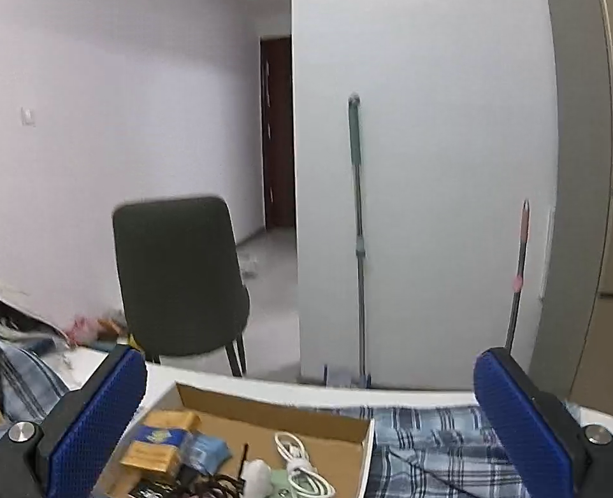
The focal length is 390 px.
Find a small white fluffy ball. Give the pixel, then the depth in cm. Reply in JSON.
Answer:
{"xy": [256, 483], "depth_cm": 28.1}

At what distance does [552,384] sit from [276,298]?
1.98 meters

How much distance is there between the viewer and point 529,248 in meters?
1.25

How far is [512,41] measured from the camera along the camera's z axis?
1.07m

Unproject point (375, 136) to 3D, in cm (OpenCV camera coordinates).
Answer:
(24.2, -39.2, 131.7)

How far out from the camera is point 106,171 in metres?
2.07

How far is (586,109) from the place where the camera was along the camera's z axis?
82.5cm

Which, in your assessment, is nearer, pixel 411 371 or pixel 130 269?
pixel 130 269

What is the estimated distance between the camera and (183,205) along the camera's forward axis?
1.06m

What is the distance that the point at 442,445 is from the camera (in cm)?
37.7

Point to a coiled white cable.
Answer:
[302, 473]

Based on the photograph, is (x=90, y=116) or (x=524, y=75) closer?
(x=524, y=75)

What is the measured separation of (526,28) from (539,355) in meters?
1.17

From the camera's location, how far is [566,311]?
1.01 metres

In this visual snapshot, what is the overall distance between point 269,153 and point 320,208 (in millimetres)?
2986

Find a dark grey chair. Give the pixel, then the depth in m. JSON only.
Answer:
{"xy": [178, 279], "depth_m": 1.139}

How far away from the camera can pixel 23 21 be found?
1.27 meters

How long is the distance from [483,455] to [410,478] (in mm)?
80

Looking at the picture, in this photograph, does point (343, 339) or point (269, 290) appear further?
point (269, 290)

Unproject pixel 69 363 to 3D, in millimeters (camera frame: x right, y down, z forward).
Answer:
(-383, 189, 531)
